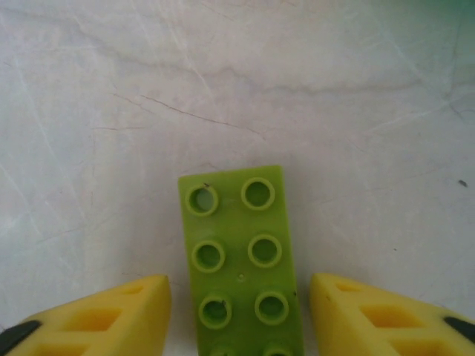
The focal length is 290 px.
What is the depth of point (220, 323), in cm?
7.9
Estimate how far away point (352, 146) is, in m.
0.092
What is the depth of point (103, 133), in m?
0.100
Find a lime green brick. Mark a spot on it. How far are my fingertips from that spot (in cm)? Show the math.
Where the fingertips would meet: at (238, 288), depth ≈ 9.3 cm
Lime green brick: at (233, 209), depth ≈ 7.9 cm
Ahead = object depth - fingertip depth = 7.9 - 9.3 = -1.4 cm
Right of the fingertips ≈ -0.2 cm
Down from the fingertips ≈ -2.7 cm
Straight-line distance = sqrt(ahead^2 + right^2 + down^2) = sqrt((-1.4)^2 + (-0.2)^2 + (-2.7)^2) = 3.0 cm
